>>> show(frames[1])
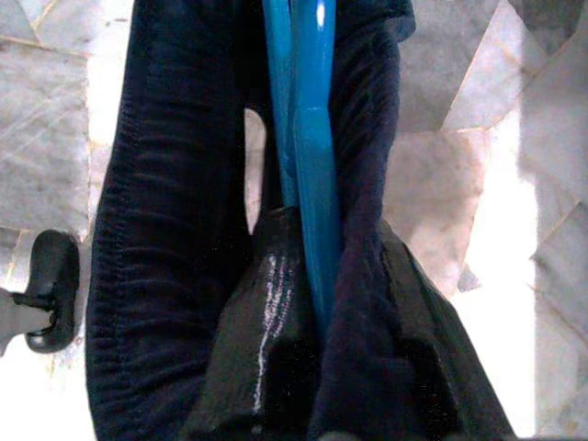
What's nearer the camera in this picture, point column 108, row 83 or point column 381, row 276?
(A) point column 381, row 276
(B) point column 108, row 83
A
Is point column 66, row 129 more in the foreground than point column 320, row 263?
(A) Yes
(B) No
B
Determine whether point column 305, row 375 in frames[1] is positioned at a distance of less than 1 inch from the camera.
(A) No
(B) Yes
A
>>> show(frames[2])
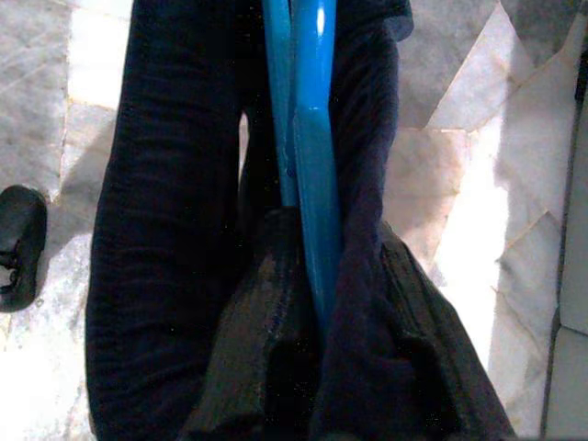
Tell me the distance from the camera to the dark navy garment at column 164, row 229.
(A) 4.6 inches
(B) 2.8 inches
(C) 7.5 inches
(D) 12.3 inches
A
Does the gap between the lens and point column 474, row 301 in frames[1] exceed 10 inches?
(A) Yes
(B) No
A
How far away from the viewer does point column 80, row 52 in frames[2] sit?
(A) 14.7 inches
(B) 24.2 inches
B
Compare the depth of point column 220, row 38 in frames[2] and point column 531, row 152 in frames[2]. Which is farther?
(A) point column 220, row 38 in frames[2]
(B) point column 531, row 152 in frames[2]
B
